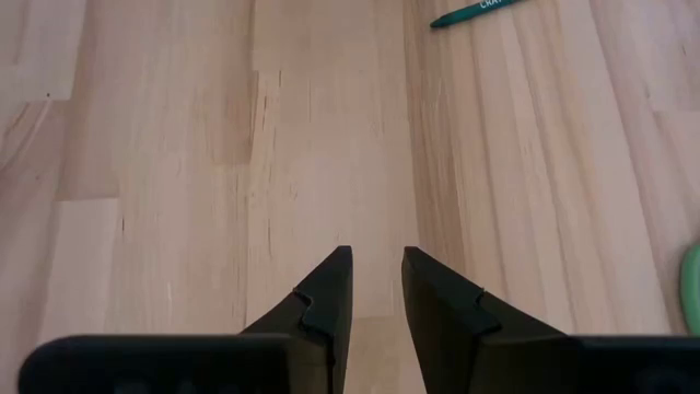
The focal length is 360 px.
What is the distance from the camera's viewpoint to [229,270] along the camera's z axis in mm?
228

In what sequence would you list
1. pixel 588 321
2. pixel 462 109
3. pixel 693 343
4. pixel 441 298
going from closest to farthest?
1. pixel 693 343
2. pixel 441 298
3. pixel 588 321
4. pixel 462 109

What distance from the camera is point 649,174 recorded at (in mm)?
230

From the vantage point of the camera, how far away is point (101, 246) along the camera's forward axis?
0.236 m

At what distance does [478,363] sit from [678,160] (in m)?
0.265

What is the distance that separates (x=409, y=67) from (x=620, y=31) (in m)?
0.156

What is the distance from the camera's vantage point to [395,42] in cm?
26.2

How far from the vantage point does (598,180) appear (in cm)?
23.0

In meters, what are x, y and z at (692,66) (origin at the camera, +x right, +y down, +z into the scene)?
(0.242, -0.093, 0.246)

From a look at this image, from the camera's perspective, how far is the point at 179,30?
27.3 cm

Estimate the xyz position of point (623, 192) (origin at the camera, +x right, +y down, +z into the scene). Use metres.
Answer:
(0.180, -0.005, 0.228)

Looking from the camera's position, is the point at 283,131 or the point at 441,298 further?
the point at 283,131

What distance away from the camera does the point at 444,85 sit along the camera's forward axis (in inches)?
9.90

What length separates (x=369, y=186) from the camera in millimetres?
237

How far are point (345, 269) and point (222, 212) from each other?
0.562 ft

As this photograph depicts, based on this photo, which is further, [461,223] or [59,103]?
[59,103]

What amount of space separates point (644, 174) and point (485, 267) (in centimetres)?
12.4

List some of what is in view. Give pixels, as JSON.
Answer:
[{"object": "green crayon", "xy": [480, 11]}]
